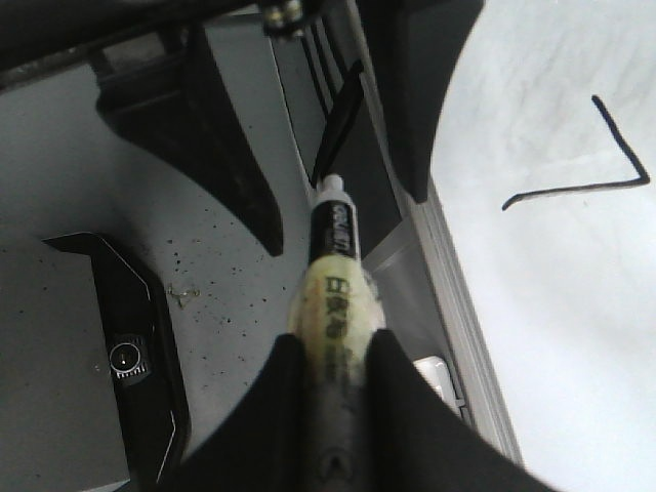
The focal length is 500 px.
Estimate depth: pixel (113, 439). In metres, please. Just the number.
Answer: 0.76
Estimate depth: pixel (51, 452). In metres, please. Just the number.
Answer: 0.61
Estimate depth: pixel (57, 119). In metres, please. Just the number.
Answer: 1.13
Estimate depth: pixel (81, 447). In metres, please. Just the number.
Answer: 0.67
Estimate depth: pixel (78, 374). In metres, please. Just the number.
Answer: 0.71
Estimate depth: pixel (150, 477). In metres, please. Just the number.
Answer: 0.83
